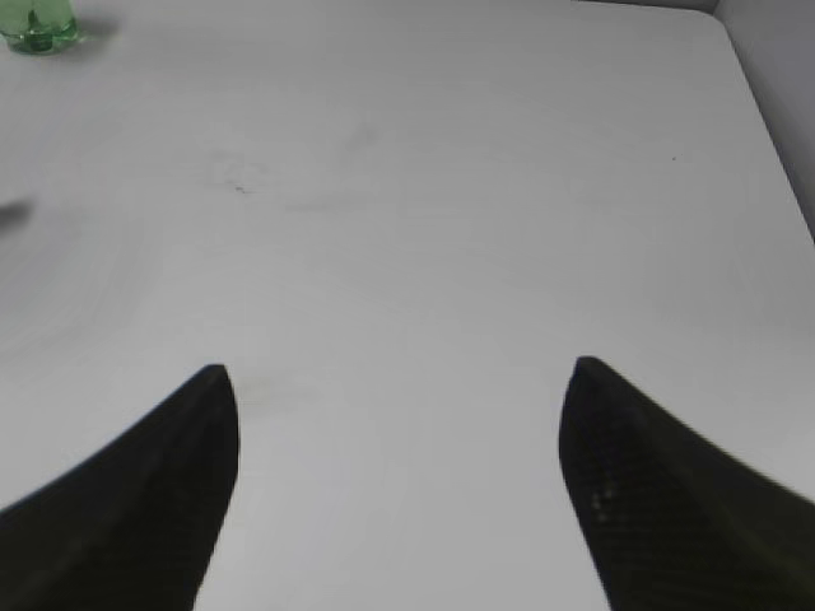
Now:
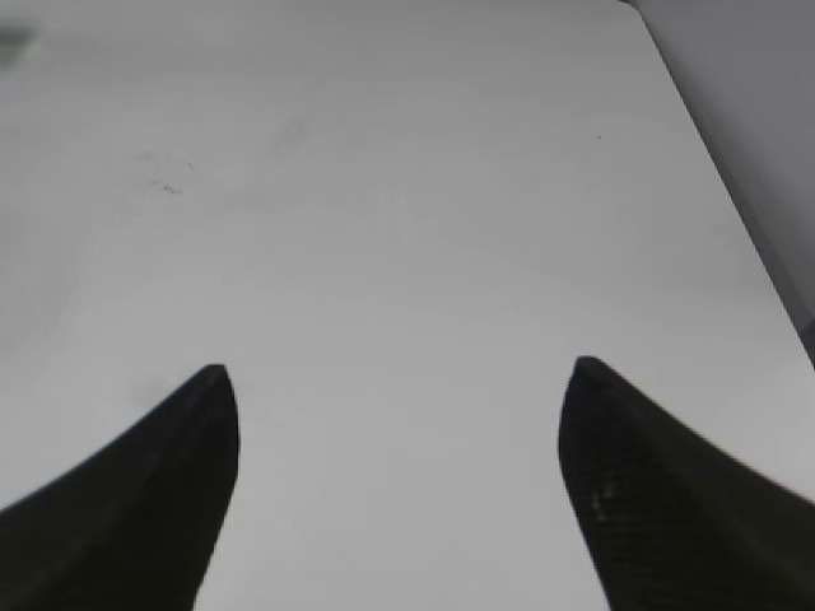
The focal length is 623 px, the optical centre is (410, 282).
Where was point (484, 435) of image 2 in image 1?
[533, 461]
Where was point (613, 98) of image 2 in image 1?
[690, 117]
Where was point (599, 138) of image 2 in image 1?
[672, 158]
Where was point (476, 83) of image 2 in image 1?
[549, 94]
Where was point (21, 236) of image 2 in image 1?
[101, 227]
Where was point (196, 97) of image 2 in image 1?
[271, 97]
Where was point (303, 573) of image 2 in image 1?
[347, 581]
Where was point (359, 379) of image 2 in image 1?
[412, 393]
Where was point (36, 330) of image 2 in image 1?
[111, 320]
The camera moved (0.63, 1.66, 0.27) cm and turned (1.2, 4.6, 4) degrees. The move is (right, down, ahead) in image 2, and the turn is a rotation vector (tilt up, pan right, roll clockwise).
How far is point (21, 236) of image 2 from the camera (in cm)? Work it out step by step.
Match in image 1: (101, 227)
Lens distortion: small
Without the rotation = (101, 227) rotated by (-1.2, -4.6, -4) degrees = (34, 262)
Parallax in y = 262 - 236 = 26 px
Pixels from centre = 262 - 282 = -20 px
Depth = (focal length * move down - pixels from centre * move ahead) / parallax = (623 * 1.66 - (-20) * 0.27) / 26 = (1034.18 - (-5.4)) / 26 = 1039.58 / 26 = 40.0 cm
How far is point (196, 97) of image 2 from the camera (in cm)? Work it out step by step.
Match in image 1: (271, 97)
Lens distortion: small
Without the rotation = (271, 97) rotated by (-1.2, -4.6, -4) degrees = (206, 119)
Parallax in y = 119 - 97 = 22 px
Pixels from centre = 119 - 282 = -163 px
Depth = (focal length * move down - pixels from centre * move ahead) / parallax = (623 * 1.66 - (-163) * 0.27) / 22 = (1034.18 - (-44.01)) / 22 = 1078.19 / 22 = 49.0 cm
